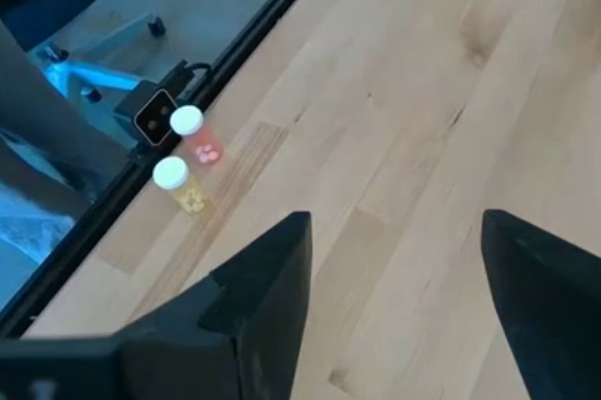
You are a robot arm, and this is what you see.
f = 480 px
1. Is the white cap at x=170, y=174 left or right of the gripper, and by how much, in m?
left: 0.163 m
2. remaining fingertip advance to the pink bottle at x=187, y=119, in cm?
~29.9 cm
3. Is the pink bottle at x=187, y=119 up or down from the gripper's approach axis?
down
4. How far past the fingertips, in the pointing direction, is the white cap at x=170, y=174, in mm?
~256 mm
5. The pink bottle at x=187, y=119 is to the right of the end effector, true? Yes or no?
no
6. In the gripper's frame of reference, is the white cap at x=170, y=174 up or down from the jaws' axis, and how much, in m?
down: 0.097 m
